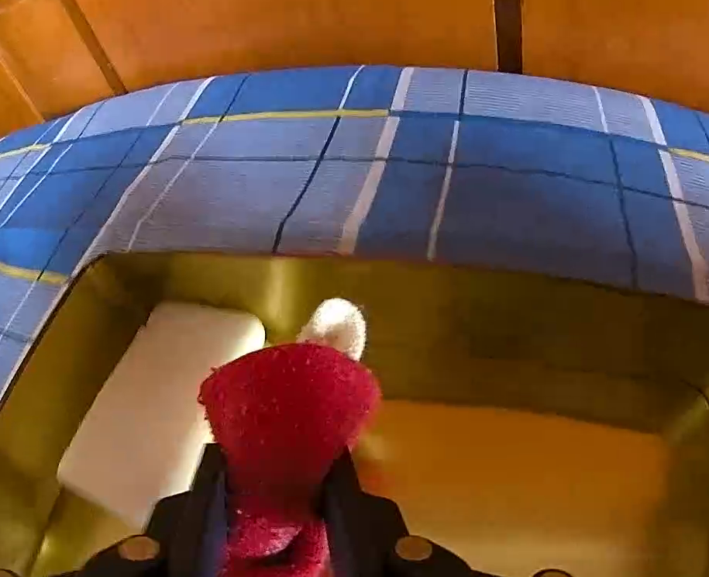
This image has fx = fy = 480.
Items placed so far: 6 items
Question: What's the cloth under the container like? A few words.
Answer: Blue plaid cloth

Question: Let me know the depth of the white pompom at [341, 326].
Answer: About 15.6 centimeters.

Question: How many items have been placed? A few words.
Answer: 6 items

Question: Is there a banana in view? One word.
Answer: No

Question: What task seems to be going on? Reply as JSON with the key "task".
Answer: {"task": "moving a red cloth item with a gripper"}

